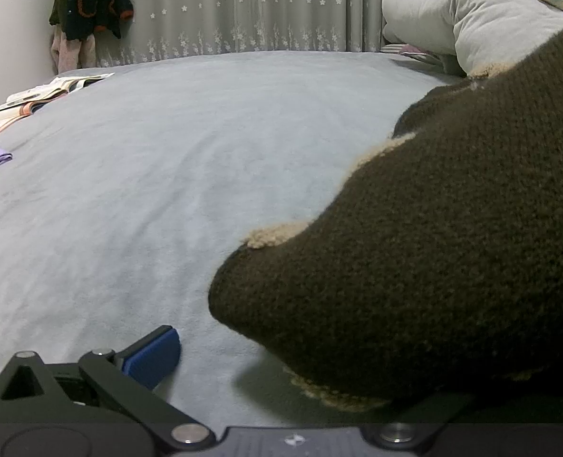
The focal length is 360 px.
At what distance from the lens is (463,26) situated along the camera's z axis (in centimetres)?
53.7

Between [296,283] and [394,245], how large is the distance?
0.091 ft

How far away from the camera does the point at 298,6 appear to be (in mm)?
1885

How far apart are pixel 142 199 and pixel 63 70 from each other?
231.5 centimetres

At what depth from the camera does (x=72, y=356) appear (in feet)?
0.438

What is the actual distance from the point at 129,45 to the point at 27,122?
6.089ft

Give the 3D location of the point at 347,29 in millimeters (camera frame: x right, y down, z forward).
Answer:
(403, -1274, 1966)

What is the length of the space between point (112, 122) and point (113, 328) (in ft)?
1.369

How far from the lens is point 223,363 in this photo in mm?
134

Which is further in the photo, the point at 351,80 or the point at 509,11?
the point at 351,80

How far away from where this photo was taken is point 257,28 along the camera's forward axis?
1.956 meters

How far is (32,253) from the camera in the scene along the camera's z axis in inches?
7.88

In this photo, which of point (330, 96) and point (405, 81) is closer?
point (330, 96)

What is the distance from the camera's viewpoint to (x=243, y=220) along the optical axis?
0.223m

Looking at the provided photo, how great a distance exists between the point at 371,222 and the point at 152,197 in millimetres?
209

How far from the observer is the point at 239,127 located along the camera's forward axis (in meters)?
0.391

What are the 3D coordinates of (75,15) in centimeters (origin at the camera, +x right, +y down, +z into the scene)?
(-129.6, -134.4, 163.1)

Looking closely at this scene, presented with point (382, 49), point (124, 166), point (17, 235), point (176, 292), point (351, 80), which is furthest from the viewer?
point (382, 49)

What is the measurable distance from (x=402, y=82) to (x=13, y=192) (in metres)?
0.692

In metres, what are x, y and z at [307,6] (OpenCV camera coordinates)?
(0.145, -1.381, 1.877)

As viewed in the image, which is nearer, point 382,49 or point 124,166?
point 124,166

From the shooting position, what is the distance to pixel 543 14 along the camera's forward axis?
38.7 centimetres

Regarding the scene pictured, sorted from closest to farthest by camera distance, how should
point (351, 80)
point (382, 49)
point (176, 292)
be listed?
point (176, 292) → point (351, 80) → point (382, 49)
